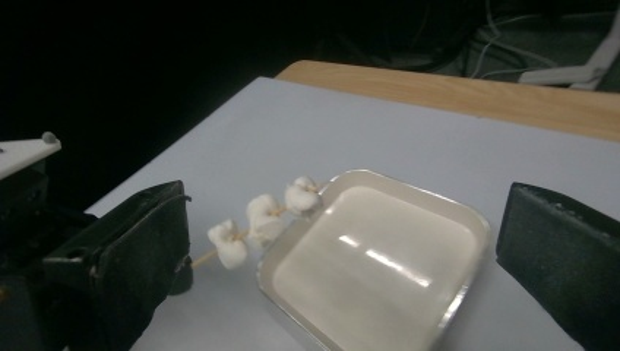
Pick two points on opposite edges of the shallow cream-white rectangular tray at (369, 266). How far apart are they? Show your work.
Real size ~ 15.1 cm
Edges: (291, 224), (457, 308)
Apparent size = sqrt((457 - 291)**2 + (308 - 224)**2) = 186 px
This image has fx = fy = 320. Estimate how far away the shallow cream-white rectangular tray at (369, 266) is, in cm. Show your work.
Depth = focal length * real size / apparent size = 320 * 15.1 / 186 = 26.0 cm
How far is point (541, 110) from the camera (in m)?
0.338
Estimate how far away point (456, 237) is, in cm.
25.2
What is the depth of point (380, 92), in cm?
46.2
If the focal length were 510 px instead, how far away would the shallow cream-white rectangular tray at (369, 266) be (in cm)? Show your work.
Depth = focal length * real size / apparent size = 510 * 15.1 / 186 = 41.4 cm
